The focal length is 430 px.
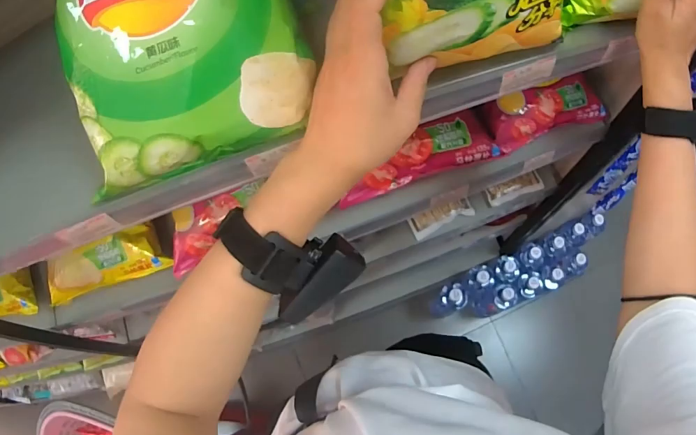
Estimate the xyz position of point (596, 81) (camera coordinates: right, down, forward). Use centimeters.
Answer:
(37.4, -19.7, 54.5)

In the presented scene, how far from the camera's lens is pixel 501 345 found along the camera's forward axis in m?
1.293

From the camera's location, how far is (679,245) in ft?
0.867

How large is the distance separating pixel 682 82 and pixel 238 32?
0.347 metres

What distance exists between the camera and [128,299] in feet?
1.802

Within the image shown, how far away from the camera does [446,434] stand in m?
0.251

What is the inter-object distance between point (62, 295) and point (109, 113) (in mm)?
394

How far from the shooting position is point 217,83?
0.264 meters

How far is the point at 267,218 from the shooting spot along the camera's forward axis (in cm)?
25.6

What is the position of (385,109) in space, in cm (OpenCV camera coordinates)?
(2.2, -6.4, 24.7)

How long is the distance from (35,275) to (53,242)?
35.3 centimetres

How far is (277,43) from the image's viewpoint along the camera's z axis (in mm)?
251

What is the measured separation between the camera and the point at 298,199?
0.839 feet

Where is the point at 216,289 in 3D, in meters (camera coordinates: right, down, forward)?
(-0.081, 0.045, 0.254)

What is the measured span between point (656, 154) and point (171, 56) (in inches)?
14.37

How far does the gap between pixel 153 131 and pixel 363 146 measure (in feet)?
0.443

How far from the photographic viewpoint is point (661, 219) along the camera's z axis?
0.276 metres

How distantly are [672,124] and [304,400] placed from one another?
1.384ft
